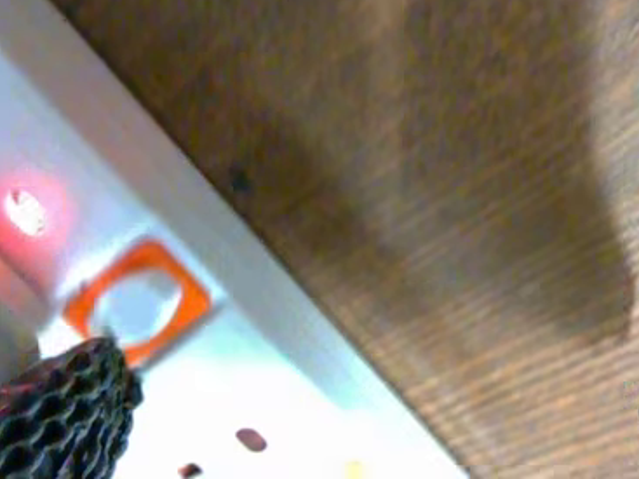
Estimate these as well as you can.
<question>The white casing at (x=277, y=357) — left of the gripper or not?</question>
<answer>Yes.</answer>
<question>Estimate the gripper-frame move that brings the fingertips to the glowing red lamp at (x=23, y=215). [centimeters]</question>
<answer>left by 6 / up by 3 / forward by 1</answer>
